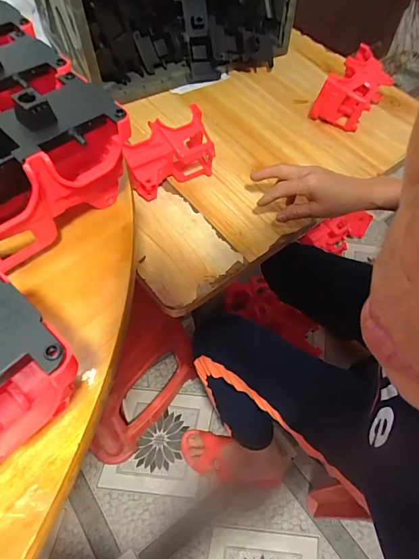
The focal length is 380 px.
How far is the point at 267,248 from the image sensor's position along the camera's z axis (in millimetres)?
551

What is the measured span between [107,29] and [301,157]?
15.71 inches

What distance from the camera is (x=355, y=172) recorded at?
0.649m

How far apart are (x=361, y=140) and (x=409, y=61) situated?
1.780 metres

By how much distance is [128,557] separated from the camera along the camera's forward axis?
783 millimetres

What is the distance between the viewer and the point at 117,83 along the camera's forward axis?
2.382 ft

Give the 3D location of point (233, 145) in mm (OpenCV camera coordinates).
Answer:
(41, -231, 656)

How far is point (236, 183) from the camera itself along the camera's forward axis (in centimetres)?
62.1

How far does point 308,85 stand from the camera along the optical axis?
2.642ft

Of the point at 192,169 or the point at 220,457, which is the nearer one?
the point at 192,169

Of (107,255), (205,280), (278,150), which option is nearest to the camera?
(107,255)

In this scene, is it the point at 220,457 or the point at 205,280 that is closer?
the point at 205,280

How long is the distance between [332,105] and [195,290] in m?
0.443

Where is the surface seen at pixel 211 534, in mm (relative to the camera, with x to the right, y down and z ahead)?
(4, 542, 810)

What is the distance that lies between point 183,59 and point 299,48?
0.291 metres

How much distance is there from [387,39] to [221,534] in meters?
2.270

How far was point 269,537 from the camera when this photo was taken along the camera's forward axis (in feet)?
2.652

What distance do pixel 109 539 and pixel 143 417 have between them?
0.252m

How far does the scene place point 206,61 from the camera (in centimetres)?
75.8

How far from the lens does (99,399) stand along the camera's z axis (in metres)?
0.249

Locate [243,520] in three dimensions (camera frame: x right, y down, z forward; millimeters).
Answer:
(74, 520, 825)

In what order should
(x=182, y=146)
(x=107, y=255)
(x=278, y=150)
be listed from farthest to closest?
1. (x=278, y=150)
2. (x=182, y=146)
3. (x=107, y=255)

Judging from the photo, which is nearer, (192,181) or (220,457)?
(192,181)
